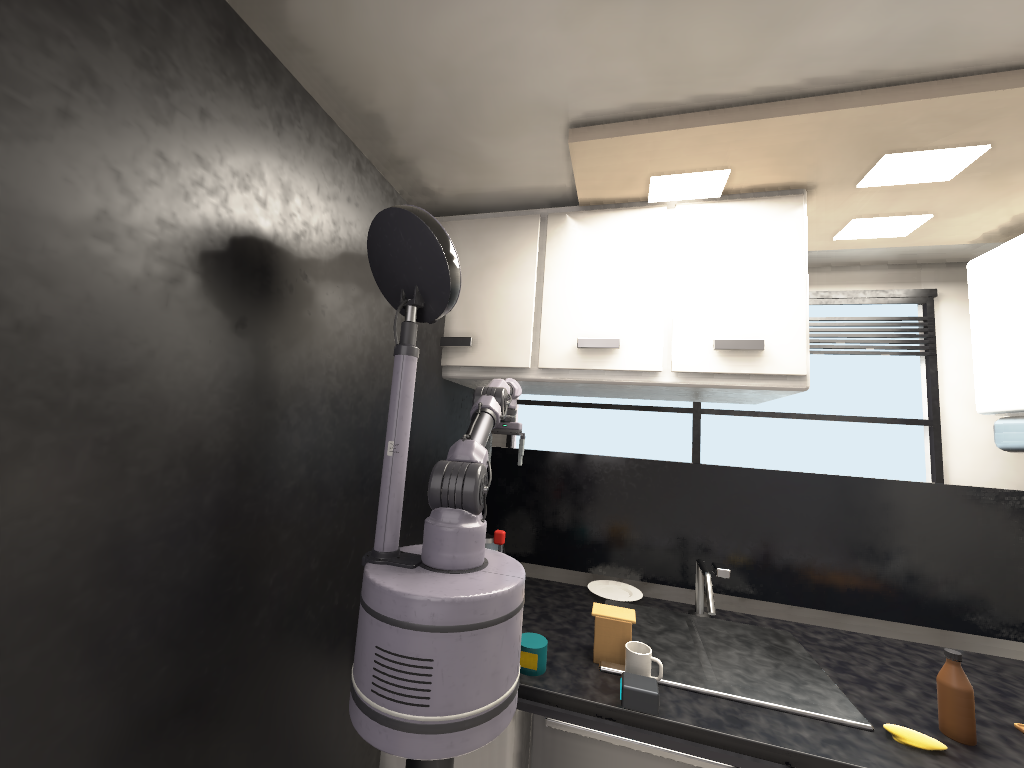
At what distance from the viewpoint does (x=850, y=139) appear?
3.993 feet

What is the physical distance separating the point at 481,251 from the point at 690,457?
1555 mm

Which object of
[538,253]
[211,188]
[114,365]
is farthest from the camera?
[538,253]

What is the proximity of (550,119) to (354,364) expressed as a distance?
3.269 feet

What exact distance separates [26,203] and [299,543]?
0.790 metres

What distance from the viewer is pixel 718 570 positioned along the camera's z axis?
1745 millimetres

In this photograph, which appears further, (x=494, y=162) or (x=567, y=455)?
(x=567, y=455)

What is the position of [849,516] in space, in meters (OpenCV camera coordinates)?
(1.549, 0.608, 1.847)

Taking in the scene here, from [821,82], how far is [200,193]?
1539 mm

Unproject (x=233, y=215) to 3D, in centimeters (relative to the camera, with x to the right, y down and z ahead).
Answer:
(-54.9, -33.2, 79.4)

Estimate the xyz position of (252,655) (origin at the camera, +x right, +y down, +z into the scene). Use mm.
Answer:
(-563, 589, 873)

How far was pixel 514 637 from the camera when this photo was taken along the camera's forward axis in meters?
0.784

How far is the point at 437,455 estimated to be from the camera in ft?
5.636

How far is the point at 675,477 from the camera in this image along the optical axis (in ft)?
6.754

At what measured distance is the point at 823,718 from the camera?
1.128 meters

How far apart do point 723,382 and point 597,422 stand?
0.991 meters

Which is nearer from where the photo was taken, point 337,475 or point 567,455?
point 337,475

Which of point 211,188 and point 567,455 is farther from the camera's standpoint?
point 567,455

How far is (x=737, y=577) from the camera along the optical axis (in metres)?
1.929

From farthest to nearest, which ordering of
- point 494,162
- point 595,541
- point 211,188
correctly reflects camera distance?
point 595,541, point 494,162, point 211,188

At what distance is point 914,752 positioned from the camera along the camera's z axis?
1.033m

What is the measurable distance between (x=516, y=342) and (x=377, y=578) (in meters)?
1.064

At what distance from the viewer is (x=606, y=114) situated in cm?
126.4
